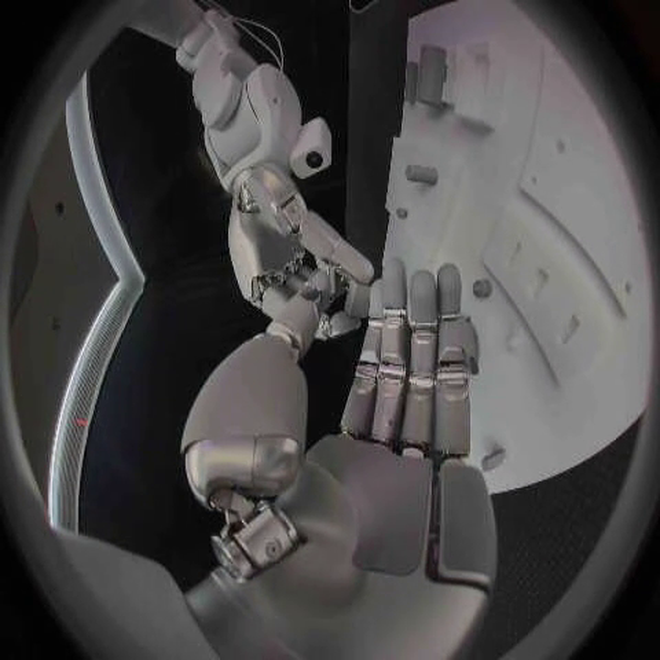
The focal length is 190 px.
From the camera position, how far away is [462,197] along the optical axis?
0.492 ft

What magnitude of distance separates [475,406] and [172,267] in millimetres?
1796

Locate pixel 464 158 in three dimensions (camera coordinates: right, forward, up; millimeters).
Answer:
(134, 132, 141)

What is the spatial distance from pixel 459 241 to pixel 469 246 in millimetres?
15

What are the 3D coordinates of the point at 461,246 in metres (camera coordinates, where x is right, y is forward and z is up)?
(0.142, 0.170, 0.074)

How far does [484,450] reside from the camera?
0.509 ft

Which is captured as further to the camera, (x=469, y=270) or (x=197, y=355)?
(x=197, y=355)

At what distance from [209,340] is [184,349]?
171mm

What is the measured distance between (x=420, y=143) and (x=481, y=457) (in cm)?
32.7

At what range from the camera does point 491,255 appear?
128mm

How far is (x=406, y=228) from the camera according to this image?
260 millimetres

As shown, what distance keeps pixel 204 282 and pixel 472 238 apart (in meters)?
1.424

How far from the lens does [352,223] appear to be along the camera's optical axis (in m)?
0.615

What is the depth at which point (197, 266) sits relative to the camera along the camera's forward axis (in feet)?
3.906

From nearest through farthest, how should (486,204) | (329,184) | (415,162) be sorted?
(486,204)
(415,162)
(329,184)

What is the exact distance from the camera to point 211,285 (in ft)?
3.579

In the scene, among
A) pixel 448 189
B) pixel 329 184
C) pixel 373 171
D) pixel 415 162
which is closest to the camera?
pixel 448 189

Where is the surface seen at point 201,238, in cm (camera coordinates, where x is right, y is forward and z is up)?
(-93.7, 107.4, 52.2)

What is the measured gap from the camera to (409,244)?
28.0cm

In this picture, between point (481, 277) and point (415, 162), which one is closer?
point (481, 277)

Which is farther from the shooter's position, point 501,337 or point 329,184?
point 329,184

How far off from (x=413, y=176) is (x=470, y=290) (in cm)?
11.8

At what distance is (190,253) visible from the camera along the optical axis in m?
1.122
